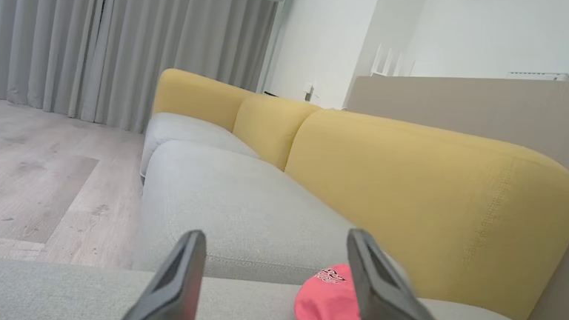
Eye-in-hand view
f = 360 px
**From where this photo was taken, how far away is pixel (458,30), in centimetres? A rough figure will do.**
178

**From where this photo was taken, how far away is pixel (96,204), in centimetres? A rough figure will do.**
147

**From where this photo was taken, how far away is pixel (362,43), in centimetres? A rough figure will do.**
200

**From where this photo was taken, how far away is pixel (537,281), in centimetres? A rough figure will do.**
82

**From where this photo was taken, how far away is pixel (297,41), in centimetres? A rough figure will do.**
291

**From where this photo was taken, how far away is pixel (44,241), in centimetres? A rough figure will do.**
107

